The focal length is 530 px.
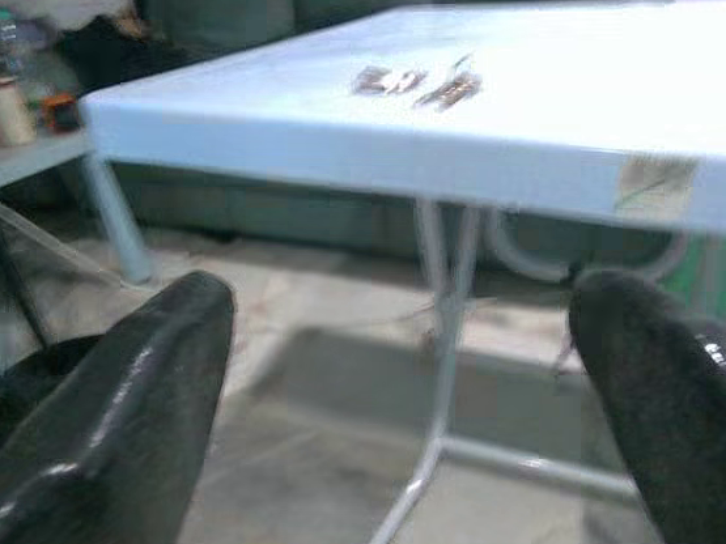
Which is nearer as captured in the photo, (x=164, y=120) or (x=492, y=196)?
(x=492, y=196)

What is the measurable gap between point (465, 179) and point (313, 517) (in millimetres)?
770

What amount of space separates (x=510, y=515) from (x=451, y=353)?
0.29 meters

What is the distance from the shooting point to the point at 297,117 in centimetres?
33.0

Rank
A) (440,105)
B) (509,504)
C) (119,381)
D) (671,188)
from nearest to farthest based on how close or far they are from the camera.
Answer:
1. (119,381)
2. (671,188)
3. (440,105)
4. (509,504)

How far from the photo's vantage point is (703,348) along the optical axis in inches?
2.65

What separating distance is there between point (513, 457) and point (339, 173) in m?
0.66

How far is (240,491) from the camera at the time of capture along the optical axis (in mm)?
954

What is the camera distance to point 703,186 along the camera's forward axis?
25.1 centimetres

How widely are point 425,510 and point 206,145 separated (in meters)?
0.75

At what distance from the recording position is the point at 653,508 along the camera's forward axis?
7.9 centimetres

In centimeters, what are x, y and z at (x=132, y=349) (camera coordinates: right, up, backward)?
(-2.9, -1.0, -6.8)

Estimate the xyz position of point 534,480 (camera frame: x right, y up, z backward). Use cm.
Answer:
(29.7, -36.1, -92.6)

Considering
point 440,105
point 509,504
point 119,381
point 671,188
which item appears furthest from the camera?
point 509,504

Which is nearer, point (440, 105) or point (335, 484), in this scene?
point (440, 105)

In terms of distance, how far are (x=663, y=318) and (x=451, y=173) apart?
0.23m

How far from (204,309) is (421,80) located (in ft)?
1.21

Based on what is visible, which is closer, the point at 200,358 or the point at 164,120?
the point at 200,358

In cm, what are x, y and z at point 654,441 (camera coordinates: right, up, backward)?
(4.2, -2.5, -7.7)

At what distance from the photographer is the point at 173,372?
2.78 inches

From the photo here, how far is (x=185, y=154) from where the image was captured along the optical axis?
366 millimetres

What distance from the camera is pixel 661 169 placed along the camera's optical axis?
0.839 feet

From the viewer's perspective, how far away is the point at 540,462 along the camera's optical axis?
818 millimetres
